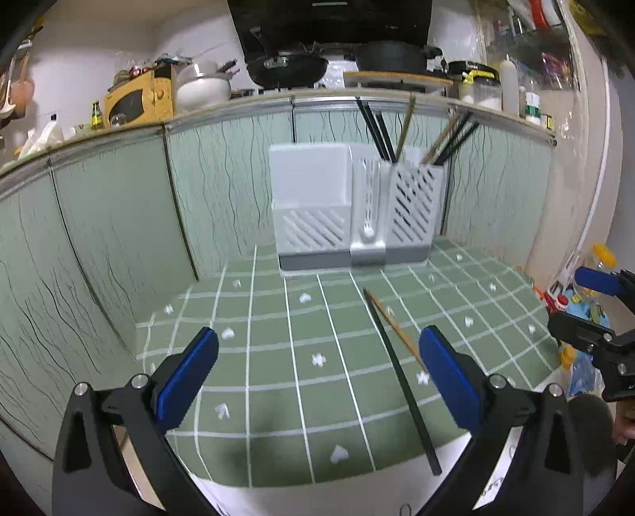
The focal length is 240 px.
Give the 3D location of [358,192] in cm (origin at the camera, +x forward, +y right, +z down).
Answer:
(30.9, 5.4, -9.3)

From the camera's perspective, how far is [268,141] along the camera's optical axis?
62.9cm

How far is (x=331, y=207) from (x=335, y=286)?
0.108 metres

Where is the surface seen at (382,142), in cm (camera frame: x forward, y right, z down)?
(27.9, 8.4, -15.5)

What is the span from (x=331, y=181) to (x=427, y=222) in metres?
0.154

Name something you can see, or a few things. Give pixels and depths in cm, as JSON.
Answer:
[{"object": "green mat", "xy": [277, 357], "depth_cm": 23.9}]

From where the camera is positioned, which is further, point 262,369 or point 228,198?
point 228,198

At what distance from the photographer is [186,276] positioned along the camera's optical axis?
863mm

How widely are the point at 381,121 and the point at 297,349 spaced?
0.877 feet

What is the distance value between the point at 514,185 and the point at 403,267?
23.30 inches

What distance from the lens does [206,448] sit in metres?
0.147

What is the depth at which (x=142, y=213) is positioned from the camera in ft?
1.956

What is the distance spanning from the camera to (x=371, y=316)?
28.6cm

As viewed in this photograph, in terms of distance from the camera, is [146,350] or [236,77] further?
[236,77]

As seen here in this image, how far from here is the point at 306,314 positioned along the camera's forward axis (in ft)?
0.964

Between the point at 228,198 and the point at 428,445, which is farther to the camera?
the point at 228,198

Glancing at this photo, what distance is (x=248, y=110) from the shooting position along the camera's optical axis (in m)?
0.581

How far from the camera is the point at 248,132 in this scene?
61.6 cm
